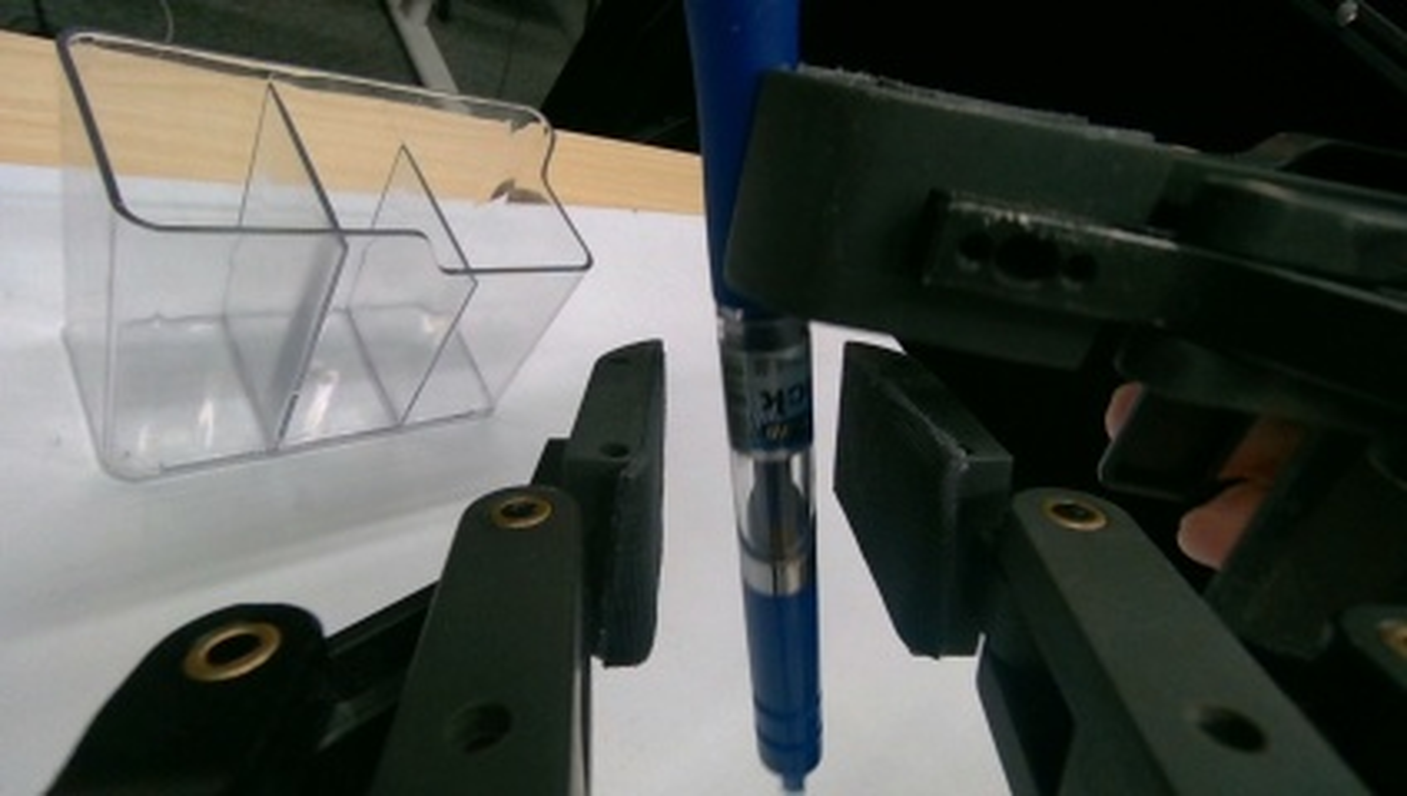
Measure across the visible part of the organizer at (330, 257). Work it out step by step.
Physical size ≈ 11.3 cm
Edges: (321, 75), (330, 440)
Apparent size = √((330 − 321)² + (440 − 75)²) = 365 px
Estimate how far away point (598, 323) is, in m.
0.359
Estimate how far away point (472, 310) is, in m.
0.219
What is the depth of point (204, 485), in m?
0.215
